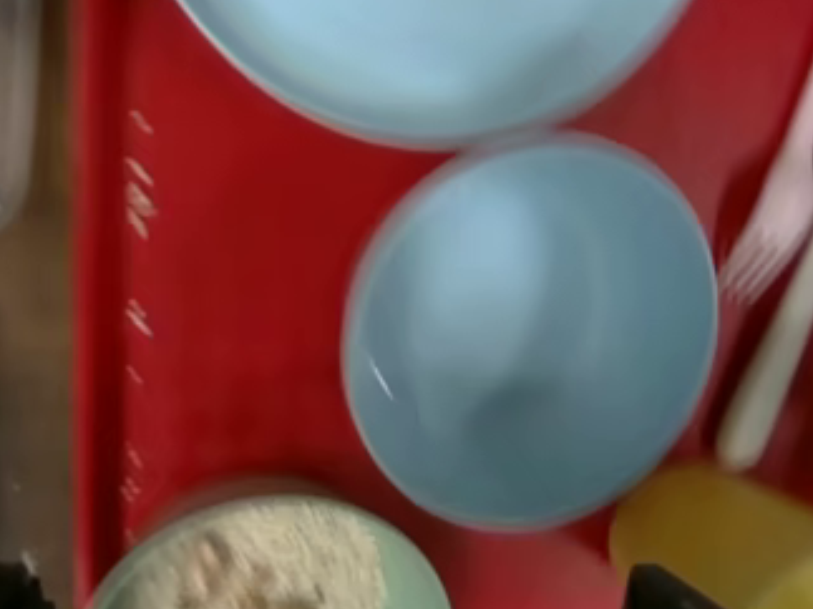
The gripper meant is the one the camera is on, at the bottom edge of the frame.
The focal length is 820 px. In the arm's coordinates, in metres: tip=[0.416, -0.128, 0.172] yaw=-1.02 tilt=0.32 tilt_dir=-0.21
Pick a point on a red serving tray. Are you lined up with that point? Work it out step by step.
Red serving tray: at (215, 280)
Spot straight below the gripper: (210, 303)
Gap right in the image ≈ 0.002 m
Gap up in the image ≈ 0.007 m
Image right, in the arm's axes = (cos(yaw), sin(yaw)) = (cos(-1.02), sin(-1.02)) = (0.523, -0.852)
Image up, in the arm's axes = (-sin(yaw), cos(yaw)) = (0.852, 0.523)
Move = gap right · image right + gap up · image up = 0.002 · (0.523, -0.852) + 0.007 · (0.852, 0.523) = (0.007, 0.002) m
Target = tip + move = (0.416, -0.128) + (0.007, 0.002) = (0.423, -0.126) m
Distance to move = √(0.007² + 0.002²) = 0.007 m
Lined up (within 0.02 m)? 0.007 < 0.02, so yes
